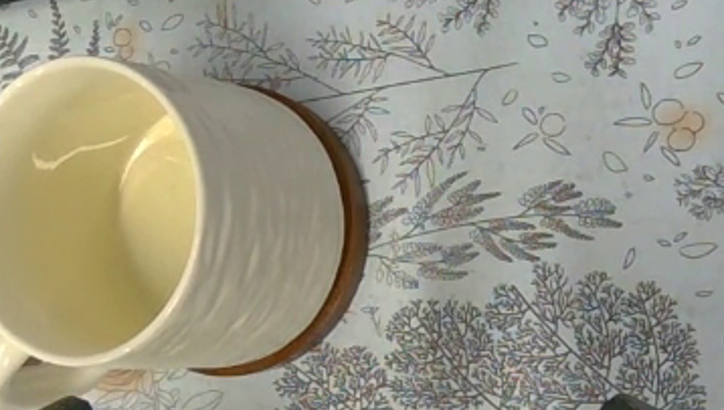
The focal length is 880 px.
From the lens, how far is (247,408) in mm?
331

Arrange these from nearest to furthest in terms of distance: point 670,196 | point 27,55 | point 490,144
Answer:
point 670,196 → point 490,144 → point 27,55

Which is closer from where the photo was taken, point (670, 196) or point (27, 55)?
point (670, 196)

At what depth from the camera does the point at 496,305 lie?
30.0cm

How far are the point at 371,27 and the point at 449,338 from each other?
11.6 cm

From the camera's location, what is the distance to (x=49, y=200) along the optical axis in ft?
0.95

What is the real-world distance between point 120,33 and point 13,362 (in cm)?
15.4

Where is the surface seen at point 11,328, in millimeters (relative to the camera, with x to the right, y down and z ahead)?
(-105, 37, 257)

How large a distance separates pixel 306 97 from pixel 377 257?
0.07 meters

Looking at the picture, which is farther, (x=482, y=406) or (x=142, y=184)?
(x=142, y=184)

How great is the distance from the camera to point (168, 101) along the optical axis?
9.41 inches

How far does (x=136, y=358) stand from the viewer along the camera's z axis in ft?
0.80

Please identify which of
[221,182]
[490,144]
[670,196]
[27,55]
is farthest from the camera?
[27,55]

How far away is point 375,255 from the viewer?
318 mm

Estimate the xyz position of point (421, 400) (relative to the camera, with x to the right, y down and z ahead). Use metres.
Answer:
(0.021, 0.070, 0.307)

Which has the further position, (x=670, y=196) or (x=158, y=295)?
(x=158, y=295)

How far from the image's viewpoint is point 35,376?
0.942 ft

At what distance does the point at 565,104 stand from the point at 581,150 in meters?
0.02

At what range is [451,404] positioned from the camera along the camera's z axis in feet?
0.99

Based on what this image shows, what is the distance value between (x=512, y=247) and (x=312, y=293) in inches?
2.76

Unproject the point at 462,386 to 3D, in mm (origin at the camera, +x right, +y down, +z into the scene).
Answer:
(35, 64, 302)

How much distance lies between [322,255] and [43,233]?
9.2 cm

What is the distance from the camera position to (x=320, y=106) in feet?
1.09
